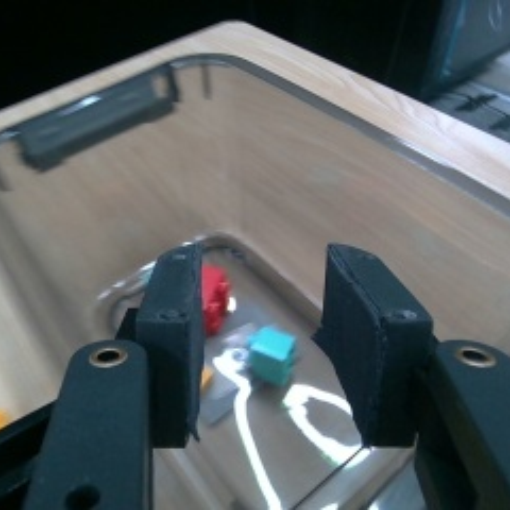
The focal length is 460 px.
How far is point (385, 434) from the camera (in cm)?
7.8
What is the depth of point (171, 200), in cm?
31.8
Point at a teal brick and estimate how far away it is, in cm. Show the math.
Position in the image: (273, 355)
Opposite edges: (250, 354), (294, 358)
Apparent size = sqrt((294 - 250)^2 + (358 - 354)^2) = 44 px
True size: about 2.3 cm
Distance from the camera = focal length * true size / apparent size = 460 * 2.3 / 44 = 24.0 cm
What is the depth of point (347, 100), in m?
0.462
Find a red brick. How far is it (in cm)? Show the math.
Position in the image: (215, 298)
Opposite edges: (216, 266), (216, 334)
Apparent size = 334 - 266 = 68 px
True size: about 4.3 cm
Distance from the camera = focal length * true size / apparent size = 460 * 4.3 / 68 = 29.1 cm
